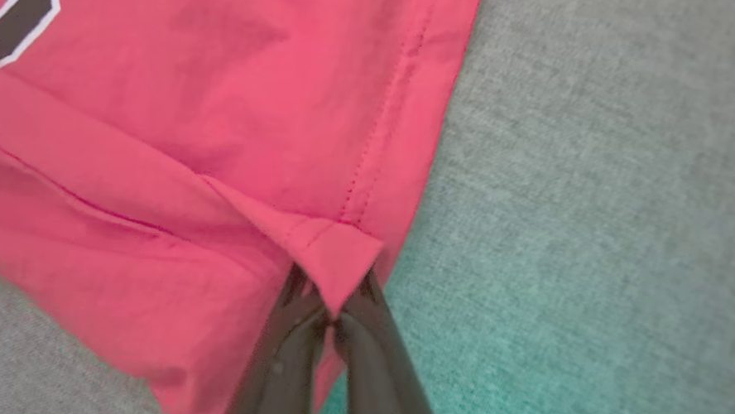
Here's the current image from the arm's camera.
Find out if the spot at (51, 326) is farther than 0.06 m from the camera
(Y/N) Y
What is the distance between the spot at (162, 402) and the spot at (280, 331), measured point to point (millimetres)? 55 mm
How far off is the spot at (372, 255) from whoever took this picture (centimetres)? 9.3 cm
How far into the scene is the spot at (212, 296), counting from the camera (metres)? 0.102 m
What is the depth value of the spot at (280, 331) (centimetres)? 7.2 cm
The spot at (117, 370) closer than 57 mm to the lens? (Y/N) N
